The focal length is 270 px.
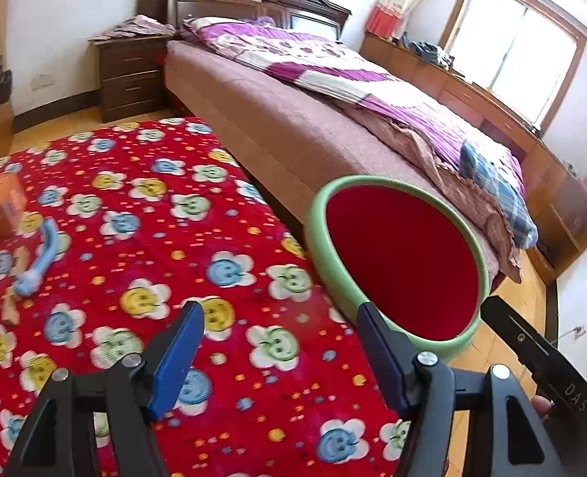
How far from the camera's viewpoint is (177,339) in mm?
83

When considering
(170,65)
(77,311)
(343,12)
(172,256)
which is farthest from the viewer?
(343,12)

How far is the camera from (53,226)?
0.169 meters

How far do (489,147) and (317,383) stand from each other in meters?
1.752

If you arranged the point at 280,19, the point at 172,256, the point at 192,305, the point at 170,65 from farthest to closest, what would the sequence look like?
1. the point at 280,19
2. the point at 170,65
3. the point at 172,256
4. the point at 192,305

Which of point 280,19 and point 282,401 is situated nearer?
point 282,401

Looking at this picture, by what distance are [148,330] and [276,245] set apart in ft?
0.434

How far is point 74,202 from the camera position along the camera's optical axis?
0.700 ft

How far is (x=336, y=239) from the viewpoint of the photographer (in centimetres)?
40.8

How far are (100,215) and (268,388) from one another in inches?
8.53

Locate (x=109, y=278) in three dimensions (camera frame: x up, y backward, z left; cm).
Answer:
(-3.2, -17.9, 14.6)

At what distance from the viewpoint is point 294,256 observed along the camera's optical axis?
0.794ft

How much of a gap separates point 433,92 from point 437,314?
2881 millimetres

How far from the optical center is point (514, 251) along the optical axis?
0.530 meters

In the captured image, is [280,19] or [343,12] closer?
[280,19]

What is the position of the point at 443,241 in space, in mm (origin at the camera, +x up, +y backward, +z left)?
(-5, -352, -218)

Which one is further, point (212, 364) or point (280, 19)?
point (280, 19)

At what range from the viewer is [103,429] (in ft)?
0.351

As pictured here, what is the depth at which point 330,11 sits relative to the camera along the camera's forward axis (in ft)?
6.437

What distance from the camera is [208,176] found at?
0.287 metres

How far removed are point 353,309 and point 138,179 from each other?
0.823 feet

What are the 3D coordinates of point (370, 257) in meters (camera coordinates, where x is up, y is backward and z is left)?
(-0.032, -0.435, -0.127)

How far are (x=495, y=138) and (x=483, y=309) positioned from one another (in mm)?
2888
